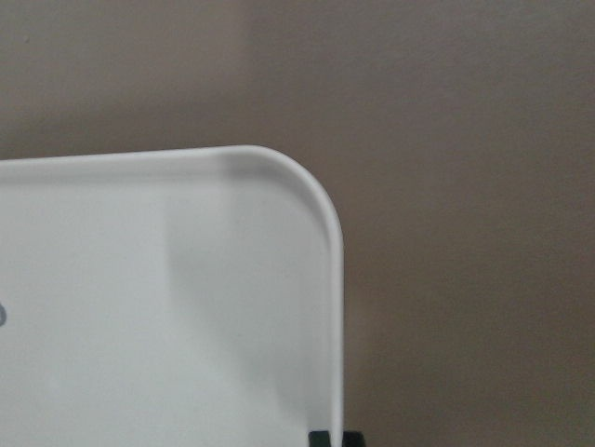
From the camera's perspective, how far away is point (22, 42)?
0.909ft

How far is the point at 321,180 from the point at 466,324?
0.326 ft

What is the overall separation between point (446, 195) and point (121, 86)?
195mm

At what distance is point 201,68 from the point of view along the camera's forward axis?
0.238 meters

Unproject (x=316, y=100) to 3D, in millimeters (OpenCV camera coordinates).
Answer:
(9, -62, 219)

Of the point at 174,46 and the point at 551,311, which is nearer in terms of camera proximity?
the point at 551,311

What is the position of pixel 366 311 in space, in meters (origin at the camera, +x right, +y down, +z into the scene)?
(0.035, 0.046, 0.219)

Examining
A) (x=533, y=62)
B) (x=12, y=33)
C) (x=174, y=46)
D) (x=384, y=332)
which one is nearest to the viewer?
(x=533, y=62)

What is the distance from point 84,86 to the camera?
10.41 inches

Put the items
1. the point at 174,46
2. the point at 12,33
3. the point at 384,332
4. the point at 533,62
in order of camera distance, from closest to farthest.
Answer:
1. the point at 533,62
2. the point at 384,332
3. the point at 174,46
4. the point at 12,33

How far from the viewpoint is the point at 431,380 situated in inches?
8.33

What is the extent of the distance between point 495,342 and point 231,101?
180mm

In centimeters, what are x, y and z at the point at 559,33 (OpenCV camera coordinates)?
(11.2, -8.1, 18.4)

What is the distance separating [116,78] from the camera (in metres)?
0.256

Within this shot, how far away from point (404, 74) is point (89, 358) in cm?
20.6

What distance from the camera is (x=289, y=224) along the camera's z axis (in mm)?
192

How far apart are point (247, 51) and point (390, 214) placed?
0.375 ft

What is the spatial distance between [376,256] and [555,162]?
9.0 cm

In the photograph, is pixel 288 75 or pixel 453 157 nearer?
pixel 453 157

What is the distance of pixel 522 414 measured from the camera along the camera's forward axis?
200 millimetres

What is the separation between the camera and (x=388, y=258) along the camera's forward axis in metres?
0.214

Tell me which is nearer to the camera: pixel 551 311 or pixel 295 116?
pixel 551 311

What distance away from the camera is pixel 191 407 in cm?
19.9
